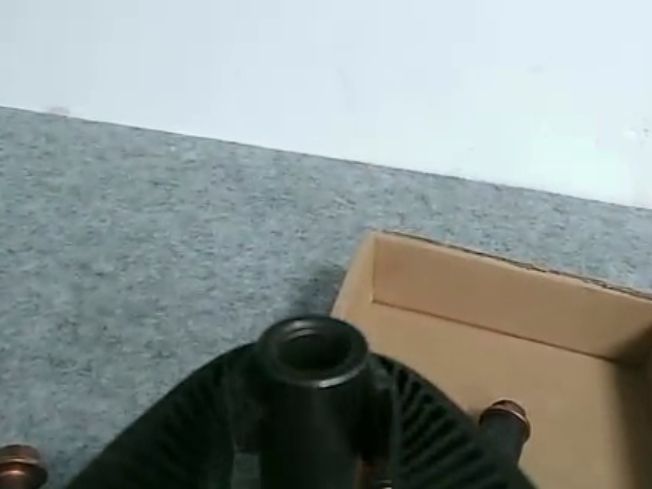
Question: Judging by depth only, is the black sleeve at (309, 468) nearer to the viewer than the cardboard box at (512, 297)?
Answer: Yes.

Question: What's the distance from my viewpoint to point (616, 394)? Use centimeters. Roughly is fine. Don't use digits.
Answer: Thirty-one centimetres.

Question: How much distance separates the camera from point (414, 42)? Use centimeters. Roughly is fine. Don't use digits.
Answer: Forty-two centimetres.

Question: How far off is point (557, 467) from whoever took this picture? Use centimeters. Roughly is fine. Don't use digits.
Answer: Twenty-seven centimetres.

